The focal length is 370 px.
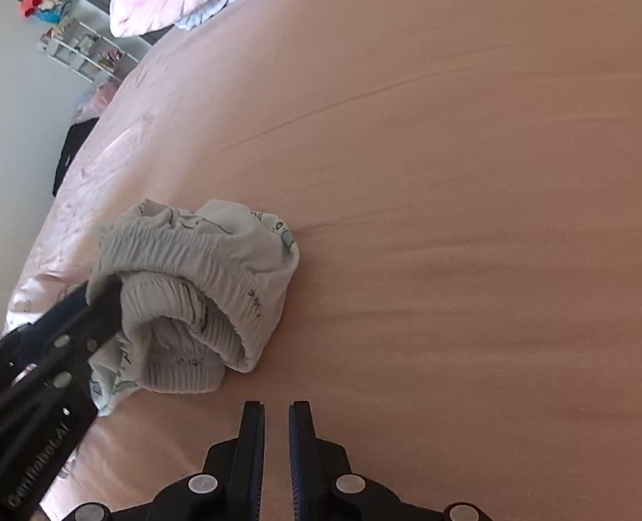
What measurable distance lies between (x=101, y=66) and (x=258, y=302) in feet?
9.814

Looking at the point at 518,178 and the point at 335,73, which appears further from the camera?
the point at 335,73

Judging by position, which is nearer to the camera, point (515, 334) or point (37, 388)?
point (37, 388)

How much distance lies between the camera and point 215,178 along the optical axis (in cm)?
29.9

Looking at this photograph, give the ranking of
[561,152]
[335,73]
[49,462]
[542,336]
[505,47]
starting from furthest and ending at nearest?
1. [335,73]
2. [505,47]
3. [561,152]
4. [542,336]
5. [49,462]

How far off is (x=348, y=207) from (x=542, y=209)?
100mm

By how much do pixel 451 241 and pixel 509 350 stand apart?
54 millimetres

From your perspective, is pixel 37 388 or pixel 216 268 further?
pixel 216 268

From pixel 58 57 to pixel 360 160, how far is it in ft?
9.798

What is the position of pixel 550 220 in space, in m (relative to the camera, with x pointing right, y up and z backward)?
(0.095, 0.020, -0.132)

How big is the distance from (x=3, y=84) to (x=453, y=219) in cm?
294.4

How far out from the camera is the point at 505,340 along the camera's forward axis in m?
0.122

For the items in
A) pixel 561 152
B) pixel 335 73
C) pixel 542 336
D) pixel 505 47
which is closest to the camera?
pixel 542 336

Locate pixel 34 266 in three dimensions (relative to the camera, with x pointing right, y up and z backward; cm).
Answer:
(-67.8, 1.3, -69.2)

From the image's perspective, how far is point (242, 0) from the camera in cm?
66.2

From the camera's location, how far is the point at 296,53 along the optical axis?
33.6 cm

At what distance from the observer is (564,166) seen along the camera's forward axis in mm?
137

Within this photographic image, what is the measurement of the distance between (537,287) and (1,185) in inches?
106.28

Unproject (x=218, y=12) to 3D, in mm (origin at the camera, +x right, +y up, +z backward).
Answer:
(-226, 625, -735)

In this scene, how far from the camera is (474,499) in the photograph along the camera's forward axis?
9.9cm

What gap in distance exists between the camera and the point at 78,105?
210.7 cm

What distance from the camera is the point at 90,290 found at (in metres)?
0.128

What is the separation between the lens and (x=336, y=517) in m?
0.065
